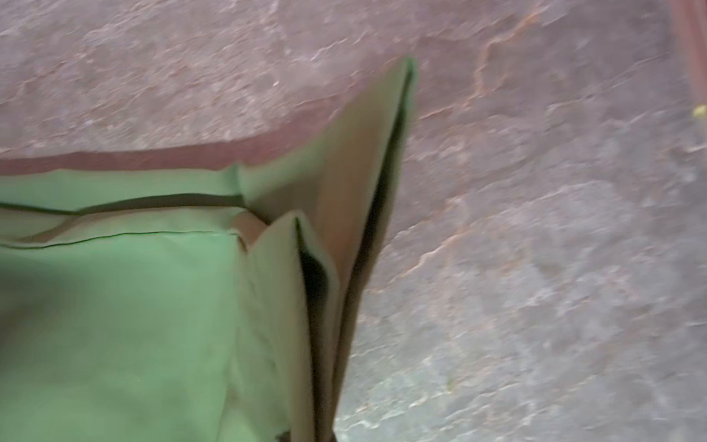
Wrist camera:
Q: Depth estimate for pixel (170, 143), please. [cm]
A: 27.7cm
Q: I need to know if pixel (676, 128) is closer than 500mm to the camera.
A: Yep
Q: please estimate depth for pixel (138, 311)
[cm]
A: 24.3cm
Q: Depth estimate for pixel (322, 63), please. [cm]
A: 29.7cm
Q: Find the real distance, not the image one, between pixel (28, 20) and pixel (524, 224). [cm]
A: 41.6cm
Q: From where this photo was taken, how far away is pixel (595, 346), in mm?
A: 280mm
